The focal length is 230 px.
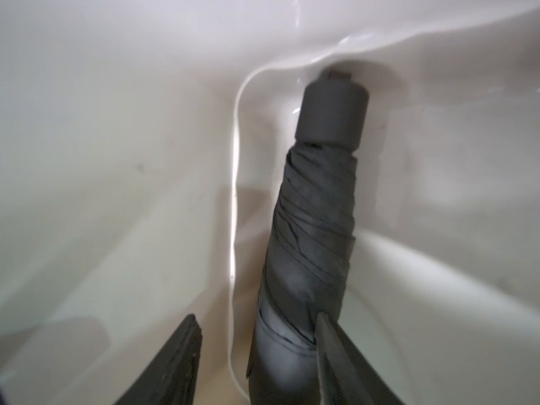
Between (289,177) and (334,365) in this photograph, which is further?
(289,177)

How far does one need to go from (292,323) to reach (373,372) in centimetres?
3.1

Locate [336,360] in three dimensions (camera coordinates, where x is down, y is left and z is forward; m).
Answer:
(0.046, -0.021, 0.073)

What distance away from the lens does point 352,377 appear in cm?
6.5

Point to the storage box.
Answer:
(78, 140)

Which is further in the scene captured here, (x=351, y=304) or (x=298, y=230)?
(x=351, y=304)

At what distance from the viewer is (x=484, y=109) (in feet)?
0.348

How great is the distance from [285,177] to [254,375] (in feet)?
0.265

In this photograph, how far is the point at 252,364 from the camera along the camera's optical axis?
0.101m

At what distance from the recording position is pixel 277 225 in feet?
0.326

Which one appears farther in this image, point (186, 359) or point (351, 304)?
point (351, 304)

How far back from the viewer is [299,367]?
0.088m

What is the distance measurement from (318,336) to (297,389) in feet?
0.065

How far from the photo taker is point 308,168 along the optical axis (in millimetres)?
95

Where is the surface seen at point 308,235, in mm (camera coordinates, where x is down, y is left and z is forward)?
(12, -15, 92)

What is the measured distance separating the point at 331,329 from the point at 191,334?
0.172 feet

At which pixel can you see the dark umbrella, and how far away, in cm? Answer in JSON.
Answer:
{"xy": [316, 210], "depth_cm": 9.3}

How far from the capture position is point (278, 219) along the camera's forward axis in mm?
99

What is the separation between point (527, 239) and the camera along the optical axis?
0.107m
